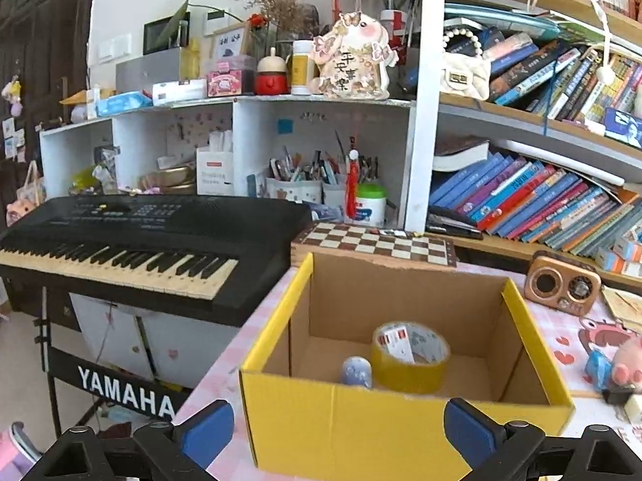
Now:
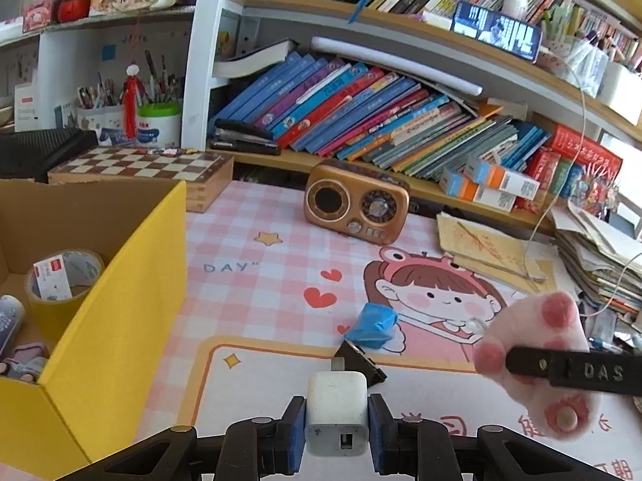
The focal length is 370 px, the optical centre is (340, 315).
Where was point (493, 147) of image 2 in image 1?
[632, 227]
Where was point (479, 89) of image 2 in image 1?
[621, 180]
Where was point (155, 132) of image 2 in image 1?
[368, 212]
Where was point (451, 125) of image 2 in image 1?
[603, 211]
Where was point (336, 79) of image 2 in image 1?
[521, 175]
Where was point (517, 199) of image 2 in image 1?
out of view
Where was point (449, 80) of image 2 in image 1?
[600, 174]
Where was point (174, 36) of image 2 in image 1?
[354, 118]
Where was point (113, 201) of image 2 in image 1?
[454, 288]
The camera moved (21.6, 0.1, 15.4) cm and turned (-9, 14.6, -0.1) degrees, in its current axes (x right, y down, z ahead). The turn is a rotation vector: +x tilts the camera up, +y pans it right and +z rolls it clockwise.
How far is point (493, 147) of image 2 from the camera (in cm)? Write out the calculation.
Same point in image 1: (632, 227)
Lens distortion: too large to triangulate
Depth ≈ 61.2 cm
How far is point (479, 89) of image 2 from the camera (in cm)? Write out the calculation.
Same point in image 1: (621, 180)
Lens distortion: too large to triangulate
Depth ≈ 53.2 cm
